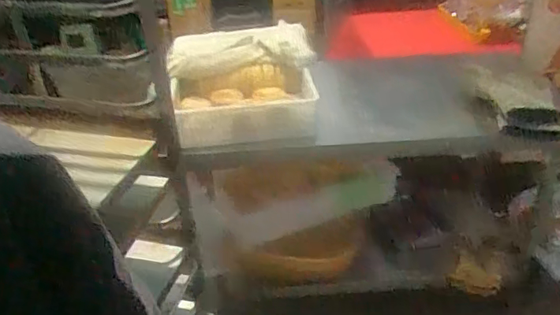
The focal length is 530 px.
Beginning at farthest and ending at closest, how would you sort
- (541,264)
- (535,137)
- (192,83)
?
(541,264), (192,83), (535,137)

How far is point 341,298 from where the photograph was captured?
1.91 meters

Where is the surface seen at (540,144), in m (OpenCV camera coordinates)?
(0.737, -0.037, 1.507)

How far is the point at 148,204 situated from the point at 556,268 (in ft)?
4.81

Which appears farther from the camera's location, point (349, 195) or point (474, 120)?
point (349, 195)

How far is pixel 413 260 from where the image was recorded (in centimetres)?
198.4

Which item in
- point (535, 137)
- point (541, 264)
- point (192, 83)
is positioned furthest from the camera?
point (541, 264)

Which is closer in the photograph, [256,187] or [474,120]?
[474,120]

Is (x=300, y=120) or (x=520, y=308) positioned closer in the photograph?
(x=300, y=120)

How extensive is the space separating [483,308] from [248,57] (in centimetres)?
120.4

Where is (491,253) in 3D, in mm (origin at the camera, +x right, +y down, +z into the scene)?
(783, 357, 1970)

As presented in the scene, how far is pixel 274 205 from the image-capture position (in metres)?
1.76

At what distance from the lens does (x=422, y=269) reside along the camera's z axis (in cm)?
195.8

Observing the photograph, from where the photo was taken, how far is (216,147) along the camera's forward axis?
1.57 m

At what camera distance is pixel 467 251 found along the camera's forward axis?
198.9cm

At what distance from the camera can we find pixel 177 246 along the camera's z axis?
4.057 feet

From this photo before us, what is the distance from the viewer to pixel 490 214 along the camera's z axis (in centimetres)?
201.6

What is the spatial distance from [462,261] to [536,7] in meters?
0.99

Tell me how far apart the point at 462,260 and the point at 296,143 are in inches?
33.75

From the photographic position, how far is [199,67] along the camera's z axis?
1701mm

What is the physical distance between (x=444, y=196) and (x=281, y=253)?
2.309 feet

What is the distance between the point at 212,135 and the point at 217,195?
0.889 feet

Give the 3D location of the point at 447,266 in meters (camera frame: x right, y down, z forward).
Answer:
(0.616, 0.402, 1.959)
